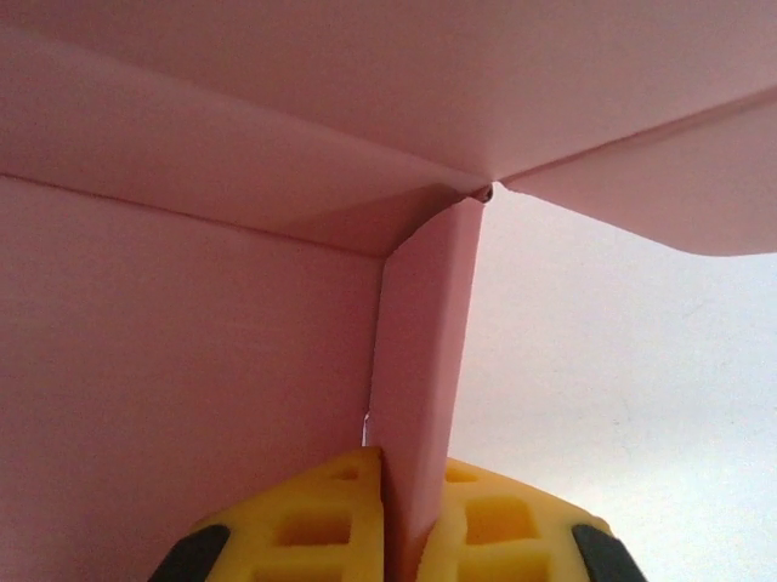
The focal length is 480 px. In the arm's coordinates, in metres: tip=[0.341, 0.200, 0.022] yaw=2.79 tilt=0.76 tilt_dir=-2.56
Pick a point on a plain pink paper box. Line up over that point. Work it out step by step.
Plain pink paper box: pixel (244, 182)
Going straight down, the gripper lands at: (370, 460)
Error right in the picture ~ -0.033 m
Error up in the picture ~ 0.051 m
Picture right, in the arm's axes = (cos(yaw), sin(yaw)) = (cos(2.79), sin(2.79)) = (-0.939, 0.344)
Picture up, in the arm's axes = (-sin(yaw), cos(yaw)) = (-0.344, -0.939)
Move = error right * picture right + error up * picture up = -0.033 * (-0.939, 0.344) + 0.051 * (-0.344, -0.939) = (0.013, -0.059) m
New position = tip + move = (0.341, 0.200) + (0.013, -0.059) = (0.354, 0.141) m
Length of the move = sqrt(0.013**2 + (-0.059)**2) = 0.060 m
Lined up before moving (within 0.02 m)? 0.060 >= 0.02, so no
